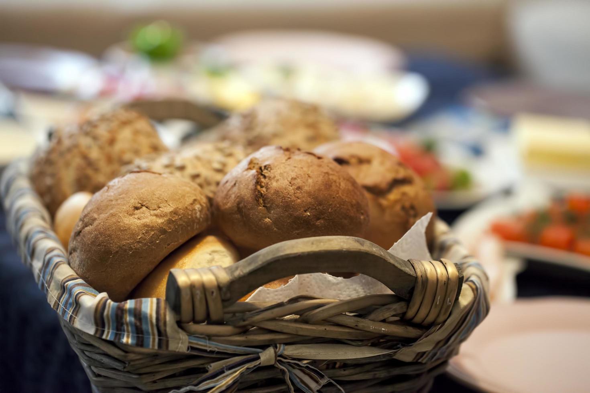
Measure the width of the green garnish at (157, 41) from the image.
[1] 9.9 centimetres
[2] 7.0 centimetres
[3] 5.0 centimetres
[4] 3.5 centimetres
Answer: 2
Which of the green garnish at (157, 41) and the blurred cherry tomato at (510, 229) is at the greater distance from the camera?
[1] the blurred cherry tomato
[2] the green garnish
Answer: 2
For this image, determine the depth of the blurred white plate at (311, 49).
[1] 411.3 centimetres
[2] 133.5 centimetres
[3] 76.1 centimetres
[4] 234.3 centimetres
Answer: 2
